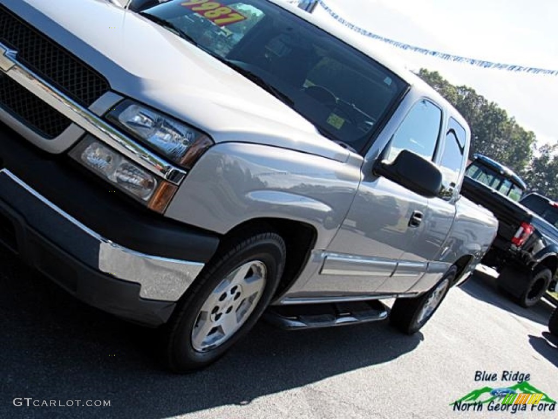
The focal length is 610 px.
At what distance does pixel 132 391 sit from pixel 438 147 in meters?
2.93

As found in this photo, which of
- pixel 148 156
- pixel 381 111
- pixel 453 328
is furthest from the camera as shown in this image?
pixel 453 328

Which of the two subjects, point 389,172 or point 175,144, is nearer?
point 175,144

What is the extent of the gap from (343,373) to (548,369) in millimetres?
3687

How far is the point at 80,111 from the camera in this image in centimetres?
252

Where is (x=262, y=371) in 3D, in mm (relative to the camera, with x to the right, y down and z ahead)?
(-100, 974, 3699)

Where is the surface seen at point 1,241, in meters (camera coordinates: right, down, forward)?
(-1.18, 0.14, 2.62)

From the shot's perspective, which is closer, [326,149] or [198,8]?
[326,149]

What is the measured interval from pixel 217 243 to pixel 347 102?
1.50 metres

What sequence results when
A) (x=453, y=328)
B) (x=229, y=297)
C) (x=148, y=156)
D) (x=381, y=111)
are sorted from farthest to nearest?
(x=453, y=328) → (x=381, y=111) → (x=229, y=297) → (x=148, y=156)

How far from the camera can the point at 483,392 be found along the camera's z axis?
520cm

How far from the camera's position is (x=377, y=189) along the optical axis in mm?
3623

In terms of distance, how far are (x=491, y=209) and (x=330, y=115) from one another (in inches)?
282

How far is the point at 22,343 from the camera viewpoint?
9.48ft

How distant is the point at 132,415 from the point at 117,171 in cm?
109

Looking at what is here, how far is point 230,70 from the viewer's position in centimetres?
346

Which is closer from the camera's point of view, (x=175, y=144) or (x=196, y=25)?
(x=175, y=144)

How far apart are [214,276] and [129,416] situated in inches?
28.2

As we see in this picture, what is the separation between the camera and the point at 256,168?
2.74 metres

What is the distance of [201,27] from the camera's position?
13.0 feet

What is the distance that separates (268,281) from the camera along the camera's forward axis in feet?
10.7

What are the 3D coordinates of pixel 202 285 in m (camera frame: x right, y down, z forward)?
(-0.35, 0.35, 2.83)

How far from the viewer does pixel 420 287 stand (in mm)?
5266
